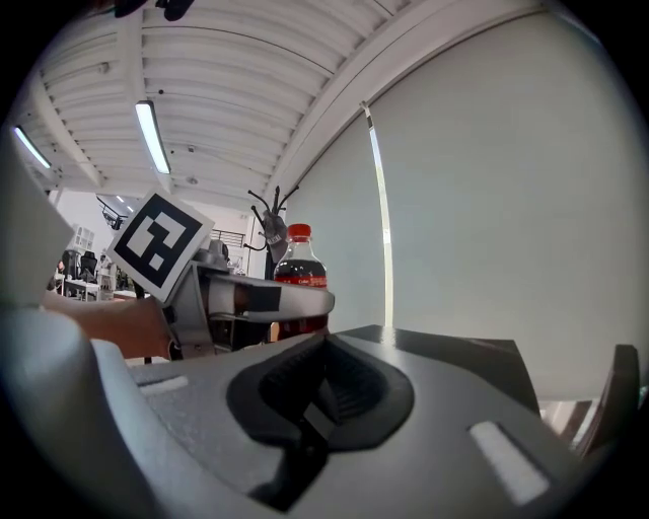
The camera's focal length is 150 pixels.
What's the depth of the bottle at x=299, y=267 in this frame? (in mm)
It's roughly 151 mm from the lens.
What's the depth of point x=379, y=351 in this frame? (in mm)
Maybe 80 mm.
Check whether point x=407, y=248 lies at a greater depth than point x=310, y=269.
yes
Point x=338, y=311 — depth? (in mm)
Roughly 980 mm.
Depth of point x=274, y=266 from the viewer? (in mm)
781 mm.
Quick one: depth of point x=443, y=289? (in mm)
That's 483 mm.
Quick one: depth of point x=429, y=290? (in mm)
529 mm or so.
